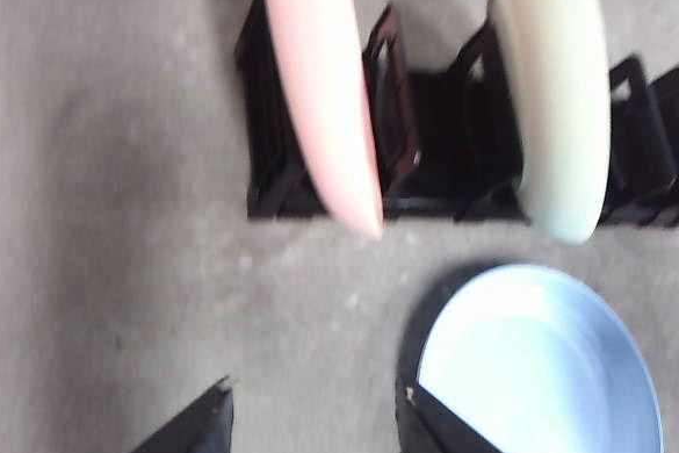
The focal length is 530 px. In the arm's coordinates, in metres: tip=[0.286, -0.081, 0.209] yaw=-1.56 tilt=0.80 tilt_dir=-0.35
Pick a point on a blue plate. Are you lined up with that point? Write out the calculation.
Blue plate: pixel (540, 388)
Where the gripper would land if it went straight down: (201, 442)
Offset right in the picture ≈ 0.237 m
Offset up in the picture ≈ 0.041 m
Picture right, in the arm's axes = (cos(yaw), sin(yaw)) = (cos(-1.56), sin(-1.56)) = (0.011, -1.000)
Picture up, in the arm's axes = (-sin(yaw), cos(yaw)) = (1.000, 0.011)
Move = offset right · picture right + offset up · picture up = 0.237 · (0.011, -1.000) + 0.041 · (1.000, 0.011) = (0.044, -0.237) m
New position = tip + move = (0.286, -0.081) + (0.044, -0.237) = (0.330, -0.318) m
Distance to move = √(0.044² + (-0.237)²) = 0.241 m
Lined up (within 0.02 m)? 0.241 ≥ 0.02, so no
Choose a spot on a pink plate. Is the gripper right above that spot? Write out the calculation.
Pink plate: pixel (325, 103)
Where the gripper would land if it went straight down: (201, 442)
Offset right in the picture ≈ 0.022 m
Offset up in the picture ≈ 0.128 m
Picture right, in the arm's axes = (cos(yaw), sin(yaw)) = (cos(-1.56), sin(-1.56)) = (0.011, -1.000)
Picture up, in the arm's axes = (-sin(yaw), cos(yaw)) = (1.000, 0.011)
Move = offset right · picture right + offset up · picture up = 0.022 · (0.011, -1.000) + 0.128 · (1.000, 0.011) = (0.128, -0.021) m
New position = tip + move = (0.286, -0.081) + (0.128, -0.021) = (0.414, -0.102) m
Distance to move = √(0.128² + (-0.021)²) = 0.130 m
Lined up (within 0.02 m)? 0.130 ≥ 0.02, so no
